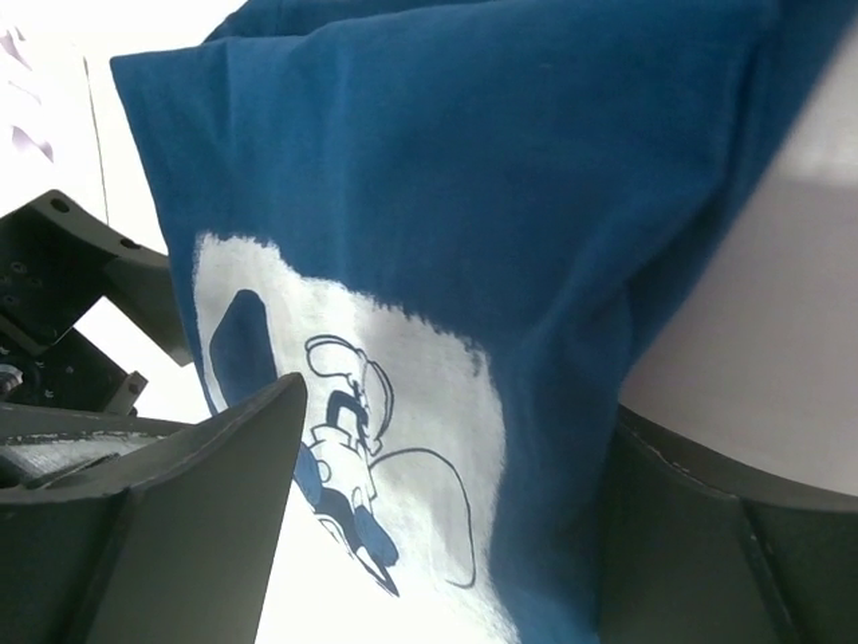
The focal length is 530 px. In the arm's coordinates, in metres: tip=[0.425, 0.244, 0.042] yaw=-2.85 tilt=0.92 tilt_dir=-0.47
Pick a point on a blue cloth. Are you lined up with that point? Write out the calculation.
Blue cloth: at (445, 211)
Spot straight below the gripper: (421, 382)
Gap right in the picture ≈ 0.016 m
Gap up in the picture ≈ 0.049 m
Picture right, in the arm's axes = (cos(yaw), sin(yaw)) = (cos(-2.85), sin(-2.85)) = (-0.958, -0.287)
Picture up, in the arm's axes = (-sin(yaw), cos(yaw)) = (0.287, -0.958)
Move = gap right × picture right + gap up × picture up = 0.016 × (-0.958, -0.287) + 0.049 × (0.287, -0.958) = (-0.001, -0.052) m
New position = tip + move = (0.425, 0.244) + (-0.001, -0.052) = (0.424, 0.192) m
Length of the move = √((-0.001)² + (-0.052)²) = 0.052 m
Lined up (within 0.02 m)? 0.052 ≥ 0.02, so no
